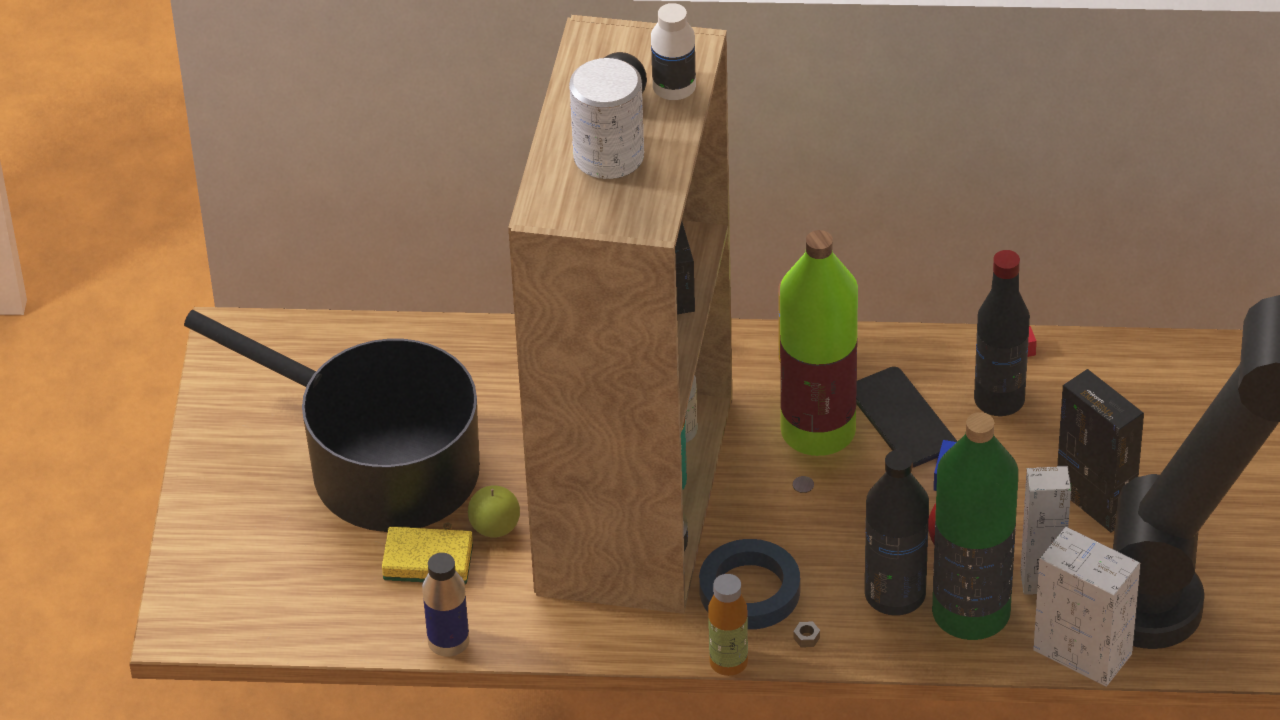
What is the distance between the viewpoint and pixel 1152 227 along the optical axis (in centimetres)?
509.2

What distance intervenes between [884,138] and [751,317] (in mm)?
353

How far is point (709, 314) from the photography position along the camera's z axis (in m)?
4.83

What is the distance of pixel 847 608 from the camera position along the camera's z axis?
4.71 metres

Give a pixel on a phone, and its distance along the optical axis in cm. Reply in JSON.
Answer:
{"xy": [902, 415], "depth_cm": 489.7}

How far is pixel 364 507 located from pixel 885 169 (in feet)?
2.54

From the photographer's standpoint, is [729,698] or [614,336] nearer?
[614,336]

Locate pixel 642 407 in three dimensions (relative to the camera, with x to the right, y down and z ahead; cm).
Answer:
(0.3, 5.1, 447.1)

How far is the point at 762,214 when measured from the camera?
5.11 meters

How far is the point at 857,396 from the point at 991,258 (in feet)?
1.09

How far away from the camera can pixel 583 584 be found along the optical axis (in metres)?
4.70

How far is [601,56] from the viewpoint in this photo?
448.9cm

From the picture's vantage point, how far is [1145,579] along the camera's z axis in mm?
4584

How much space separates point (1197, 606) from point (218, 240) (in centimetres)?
133.4

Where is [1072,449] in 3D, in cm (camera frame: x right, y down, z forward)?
(49.0, 10.1, 474.9)

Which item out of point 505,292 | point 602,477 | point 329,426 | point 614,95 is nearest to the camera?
point 614,95

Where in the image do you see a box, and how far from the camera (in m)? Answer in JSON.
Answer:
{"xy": [1086, 606], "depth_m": 4.549}

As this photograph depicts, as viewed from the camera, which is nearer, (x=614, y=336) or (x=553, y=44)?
(x=614, y=336)

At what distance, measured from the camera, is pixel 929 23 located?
4.87 meters
